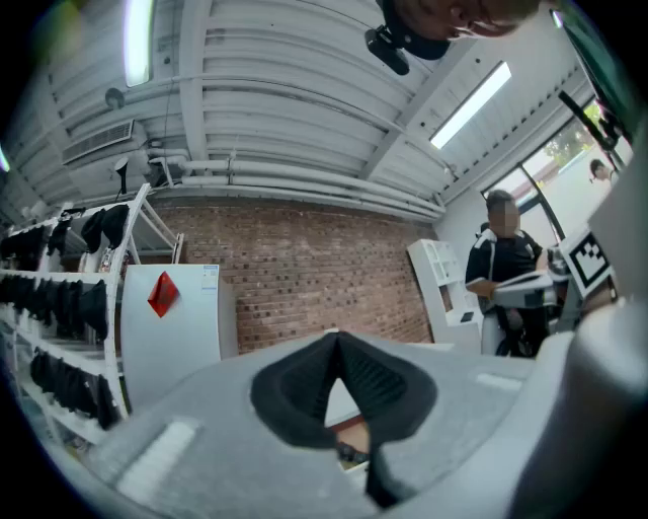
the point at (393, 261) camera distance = 1.89 m.
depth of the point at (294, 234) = 1.49 m.
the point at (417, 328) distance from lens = 1.63 m.
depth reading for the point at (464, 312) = 1.71 m.
